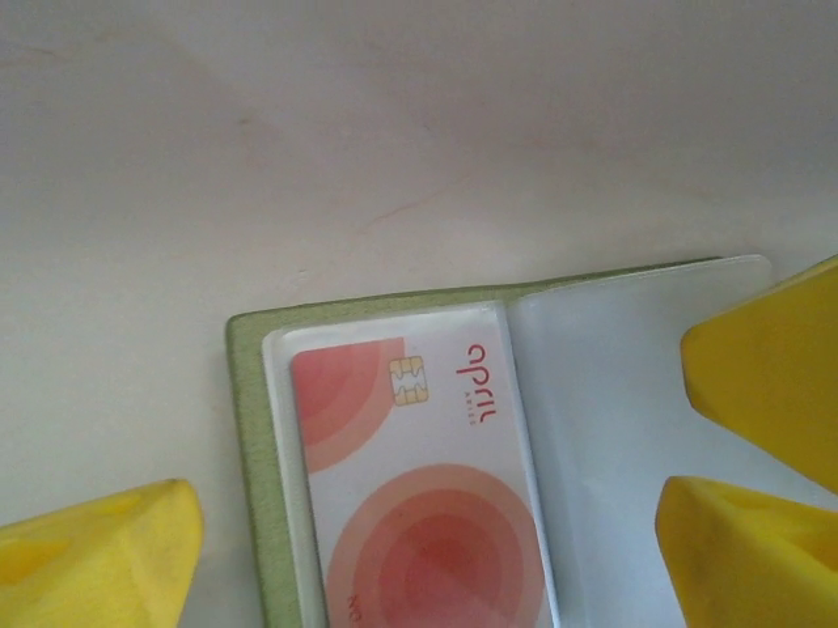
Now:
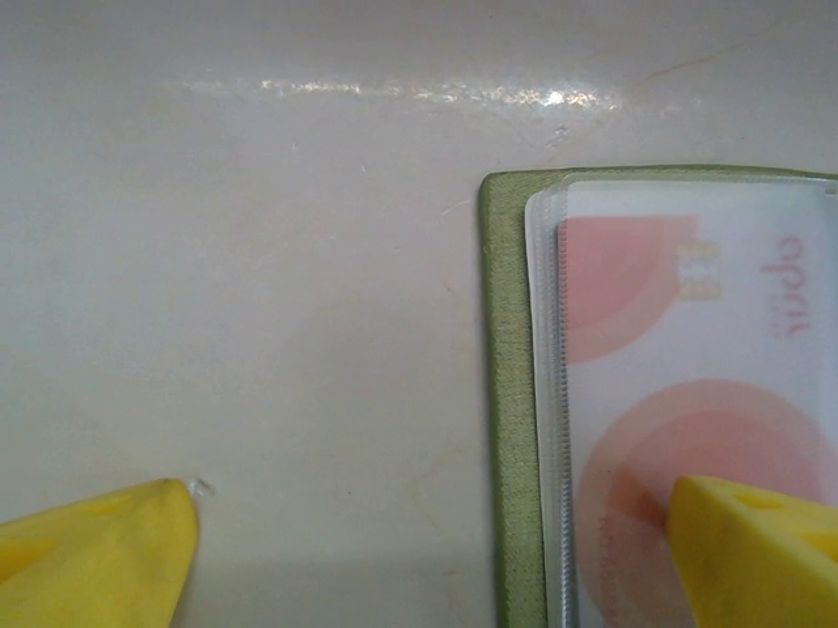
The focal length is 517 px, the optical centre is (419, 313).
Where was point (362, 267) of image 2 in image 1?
[124, 412]
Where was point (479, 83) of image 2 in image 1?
[224, 241]
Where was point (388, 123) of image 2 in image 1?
[142, 284]
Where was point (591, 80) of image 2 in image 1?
[325, 228]
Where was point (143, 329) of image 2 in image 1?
out of view
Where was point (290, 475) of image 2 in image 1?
hidden
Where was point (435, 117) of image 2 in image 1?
[185, 274]
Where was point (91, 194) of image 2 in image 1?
out of view
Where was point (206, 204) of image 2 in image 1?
out of view
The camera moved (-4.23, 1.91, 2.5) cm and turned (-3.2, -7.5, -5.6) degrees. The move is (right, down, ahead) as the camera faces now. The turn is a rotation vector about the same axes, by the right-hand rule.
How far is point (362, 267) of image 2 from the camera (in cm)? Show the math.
Match in image 1: (124, 412)
Lens distortion: small
Without the rotation = (124, 412) rotated by (3.2, 7.5, 5.6) degrees = (203, 353)
Shift in x = 203 - 362 = -159 px
Pixels from centre = 203 - 419 = -216 px
Depth = (focal length · move right - pixels from centre · move ahead) / shift = (517 · (-4.23) - (-216) · 2.5) / (-159) = (-2186.91 - (-540)) / (-159) = -1646.91 / (-159) = 10.4 cm
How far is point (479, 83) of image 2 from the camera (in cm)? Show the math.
Match in image 1: (224, 241)
Lens distortion: small
Without the rotation = (224, 241) rotated by (3.2, 7.5, 5.6) degrees = (305, 200)
Shift in x = 305 - 479 = -174 px
Pixels from centre = 305 - 419 = -114 px
Depth = (focal length · move right - pixels from centre · move ahead) / shift = (517 · (-4.23) - (-114) · 2.5) / (-174) = (-2186.91 - (-285)) / (-174) = -1901.91 / (-174) = 10.9 cm
